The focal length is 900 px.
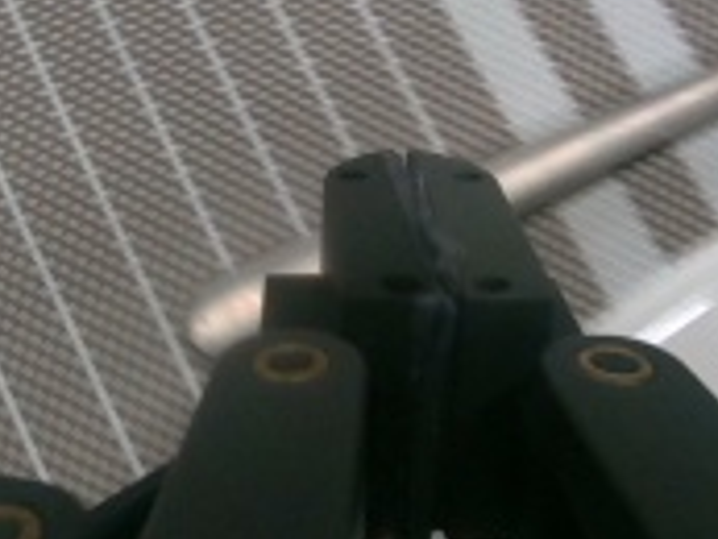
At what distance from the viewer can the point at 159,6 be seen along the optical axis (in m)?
0.142

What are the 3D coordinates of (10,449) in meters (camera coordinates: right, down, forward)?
(-0.049, 0.026, 0.125)

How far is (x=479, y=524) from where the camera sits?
9.0 cm

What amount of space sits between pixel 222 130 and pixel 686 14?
0.253ft

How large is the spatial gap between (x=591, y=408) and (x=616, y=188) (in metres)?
0.073

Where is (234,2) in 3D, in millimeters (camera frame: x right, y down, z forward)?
(-20, -42, 143)

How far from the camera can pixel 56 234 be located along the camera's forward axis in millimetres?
133

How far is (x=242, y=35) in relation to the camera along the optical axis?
142 mm

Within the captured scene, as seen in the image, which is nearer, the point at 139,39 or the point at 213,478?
the point at 213,478

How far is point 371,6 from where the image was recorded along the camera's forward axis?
0.475 feet

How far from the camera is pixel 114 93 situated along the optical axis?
0.453 feet

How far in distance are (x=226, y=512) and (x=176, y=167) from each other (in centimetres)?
8.3

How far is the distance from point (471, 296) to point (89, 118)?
0.251 feet

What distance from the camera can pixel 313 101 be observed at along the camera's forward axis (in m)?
0.140

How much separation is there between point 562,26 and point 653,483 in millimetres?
98

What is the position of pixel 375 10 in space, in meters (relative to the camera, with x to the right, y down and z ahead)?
(0.002, -0.041, 0.145)

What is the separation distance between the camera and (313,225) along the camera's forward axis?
13.6 centimetres

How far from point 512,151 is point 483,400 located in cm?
6.3

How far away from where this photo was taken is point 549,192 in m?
0.139

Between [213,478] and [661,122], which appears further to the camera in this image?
[661,122]

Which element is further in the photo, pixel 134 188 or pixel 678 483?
pixel 134 188
